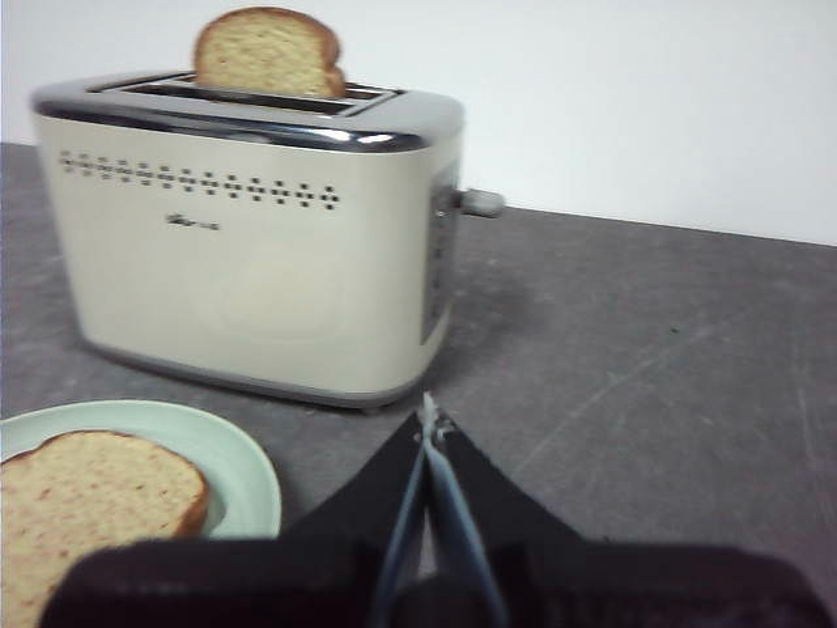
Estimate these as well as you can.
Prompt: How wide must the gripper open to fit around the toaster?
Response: 24.2 centimeters

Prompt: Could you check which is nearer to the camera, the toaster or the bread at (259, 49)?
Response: The toaster

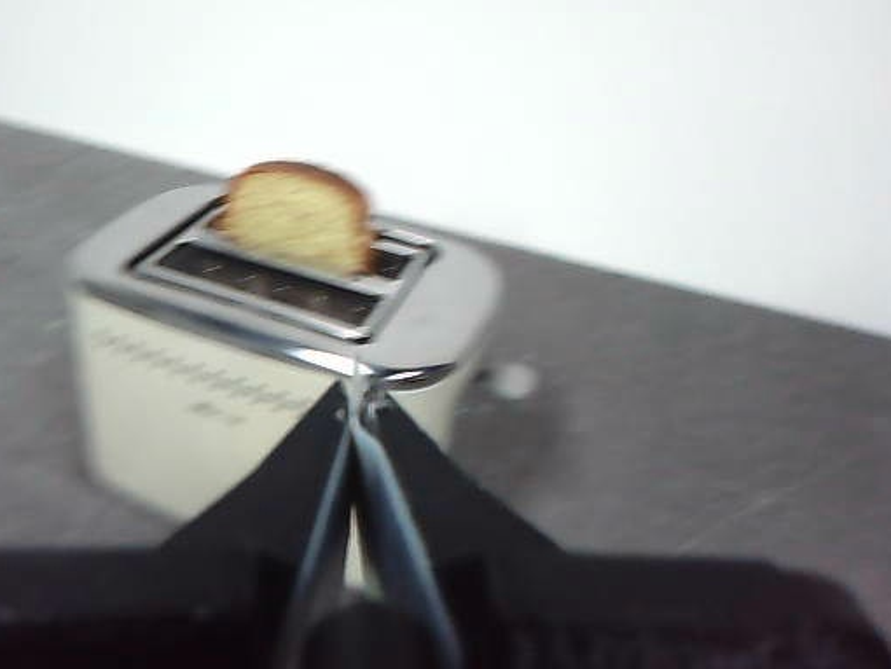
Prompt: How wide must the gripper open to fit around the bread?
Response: 6.1 centimeters

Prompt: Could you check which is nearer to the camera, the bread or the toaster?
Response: The toaster

